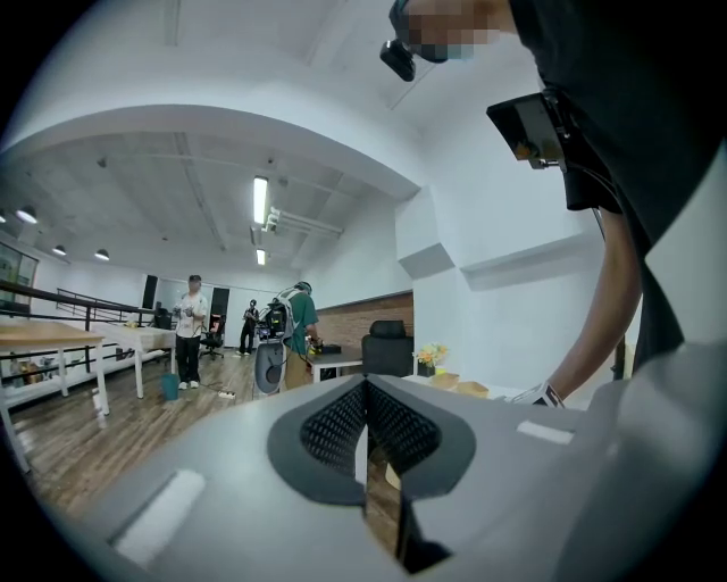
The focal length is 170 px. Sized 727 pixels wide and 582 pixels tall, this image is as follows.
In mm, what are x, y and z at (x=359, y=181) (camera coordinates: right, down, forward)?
(-49, -1695, 2382)

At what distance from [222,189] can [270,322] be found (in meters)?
3.18

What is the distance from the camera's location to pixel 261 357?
135.8 centimetres

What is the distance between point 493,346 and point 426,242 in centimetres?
84.5

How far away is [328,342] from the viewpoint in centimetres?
347.3

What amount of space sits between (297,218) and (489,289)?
2909 mm

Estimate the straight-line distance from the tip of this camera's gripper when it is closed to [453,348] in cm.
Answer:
114.6

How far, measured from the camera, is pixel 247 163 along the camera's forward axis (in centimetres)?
207.4

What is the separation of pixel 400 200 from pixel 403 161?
341 mm

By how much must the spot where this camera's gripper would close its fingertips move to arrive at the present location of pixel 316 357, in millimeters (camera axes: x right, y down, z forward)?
(-509, 657, 1663)

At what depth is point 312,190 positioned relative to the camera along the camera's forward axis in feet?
8.95

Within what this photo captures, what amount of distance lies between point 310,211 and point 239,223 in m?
2.17

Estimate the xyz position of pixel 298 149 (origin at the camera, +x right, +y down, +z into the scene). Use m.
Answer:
(-0.420, -0.930, 0.900)

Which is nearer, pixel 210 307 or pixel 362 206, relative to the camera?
pixel 362 206

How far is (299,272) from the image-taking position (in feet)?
18.91

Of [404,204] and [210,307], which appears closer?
[404,204]

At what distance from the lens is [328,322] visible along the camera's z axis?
11.693 feet

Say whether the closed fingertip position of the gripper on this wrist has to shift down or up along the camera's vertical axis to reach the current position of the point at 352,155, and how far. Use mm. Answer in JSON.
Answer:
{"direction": "up", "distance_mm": 964}

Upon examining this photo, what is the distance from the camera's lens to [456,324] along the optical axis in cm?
105.3

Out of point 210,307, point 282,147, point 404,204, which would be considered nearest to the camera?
point 282,147

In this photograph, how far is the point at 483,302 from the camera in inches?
42.13

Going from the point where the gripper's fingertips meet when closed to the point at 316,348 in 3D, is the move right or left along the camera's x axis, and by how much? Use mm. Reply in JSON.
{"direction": "left", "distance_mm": 557}

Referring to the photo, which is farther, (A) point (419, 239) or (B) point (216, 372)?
(B) point (216, 372)

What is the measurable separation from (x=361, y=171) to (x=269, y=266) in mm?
5183

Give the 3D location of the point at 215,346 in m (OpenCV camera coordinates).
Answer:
(-3.722, 1.370, 3.485)

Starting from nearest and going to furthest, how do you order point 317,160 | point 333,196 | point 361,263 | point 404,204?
point 317,160 < point 404,204 < point 361,263 < point 333,196

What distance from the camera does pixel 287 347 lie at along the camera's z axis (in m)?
1.50
